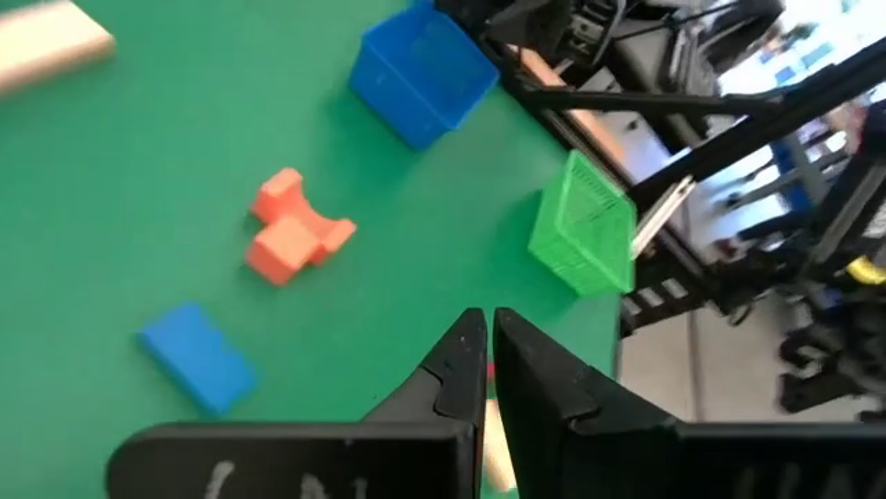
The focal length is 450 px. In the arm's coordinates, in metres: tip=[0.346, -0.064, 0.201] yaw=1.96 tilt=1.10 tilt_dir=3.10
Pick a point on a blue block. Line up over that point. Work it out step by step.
Blue block: at (186, 344)
Going straight down, the gripper lands at: (230, 452)
Error right in the image ≈ -0.040 m
Error up in the image ≈ 0.044 m
Image right, in the arm's axes = (cos(yaw), sin(yaw)) = (cos(1.96), sin(1.96)) = (-0.379, 0.925)
Image up, in the arm's axes = (-sin(yaw), cos(yaw)) = (-0.925, -0.379)
Move = error right × image right + error up × image up = -0.040 × (-0.379, 0.925) + 0.044 × (-0.925, -0.379) = (-0.026, -0.054) m
Target = tip + move = (0.346, -0.064) + (-0.026, -0.054) = (0.320, -0.118) m
Distance to move = √((-0.026)² + (-0.054)²) = 0.060 m
Lined up before moving (within 0.02 m)? 0.060 ≥ 0.02, so no
